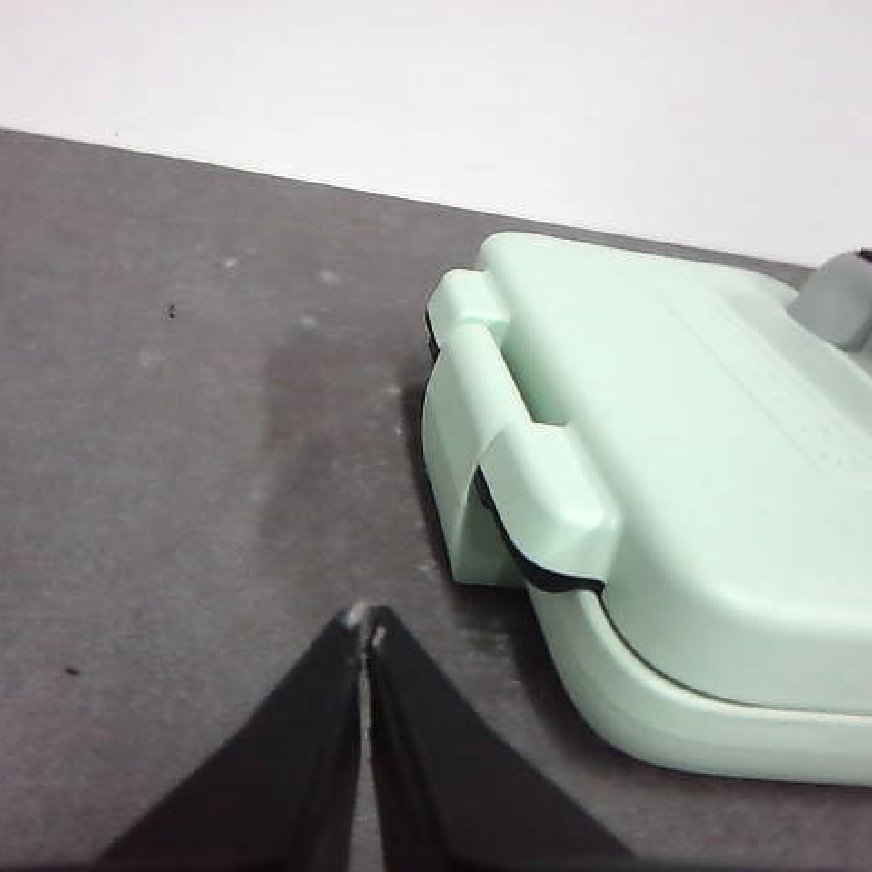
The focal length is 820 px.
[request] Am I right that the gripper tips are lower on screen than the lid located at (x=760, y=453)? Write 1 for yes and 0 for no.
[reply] 1
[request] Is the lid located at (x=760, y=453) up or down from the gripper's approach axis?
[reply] down
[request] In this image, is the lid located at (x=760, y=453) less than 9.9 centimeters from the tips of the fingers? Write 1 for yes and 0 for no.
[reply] 0
